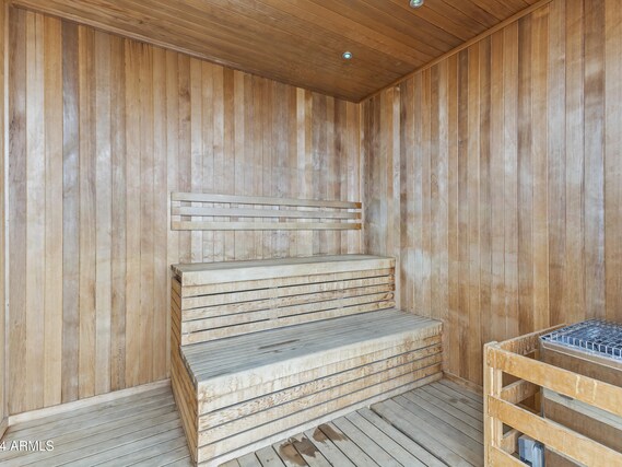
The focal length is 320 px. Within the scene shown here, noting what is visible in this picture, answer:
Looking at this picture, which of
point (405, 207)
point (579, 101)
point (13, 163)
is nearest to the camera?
point (579, 101)

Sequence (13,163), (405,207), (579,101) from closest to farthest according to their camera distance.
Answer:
(579,101) < (13,163) < (405,207)

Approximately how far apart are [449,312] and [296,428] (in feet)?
4.50

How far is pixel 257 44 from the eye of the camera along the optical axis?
91.3 inches

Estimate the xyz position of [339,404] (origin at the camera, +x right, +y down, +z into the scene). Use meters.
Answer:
(0.18, 1.04, 1.95)

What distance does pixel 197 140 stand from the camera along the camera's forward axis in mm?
2551

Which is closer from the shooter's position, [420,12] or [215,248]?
[420,12]

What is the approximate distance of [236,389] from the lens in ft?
5.29

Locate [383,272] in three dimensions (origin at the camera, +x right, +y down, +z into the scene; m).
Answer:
(0.64, 0.34, 2.77)

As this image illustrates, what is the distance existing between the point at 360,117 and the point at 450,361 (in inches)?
96.0

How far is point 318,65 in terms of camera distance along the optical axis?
8.53 feet

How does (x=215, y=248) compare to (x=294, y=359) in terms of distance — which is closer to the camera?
(x=294, y=359)

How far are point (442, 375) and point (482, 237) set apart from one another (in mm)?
1117

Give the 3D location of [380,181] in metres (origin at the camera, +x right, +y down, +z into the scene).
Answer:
(0.68, -0.50, 3.03)

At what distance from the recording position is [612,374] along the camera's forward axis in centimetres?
111

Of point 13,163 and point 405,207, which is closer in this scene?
point 13,163

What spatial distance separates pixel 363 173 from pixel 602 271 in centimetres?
211

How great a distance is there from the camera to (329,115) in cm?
317

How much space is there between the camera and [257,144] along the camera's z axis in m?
2.79

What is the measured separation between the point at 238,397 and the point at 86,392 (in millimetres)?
1292

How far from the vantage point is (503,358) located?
1.36 meters

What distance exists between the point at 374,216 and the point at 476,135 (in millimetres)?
1193

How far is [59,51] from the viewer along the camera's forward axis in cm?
214
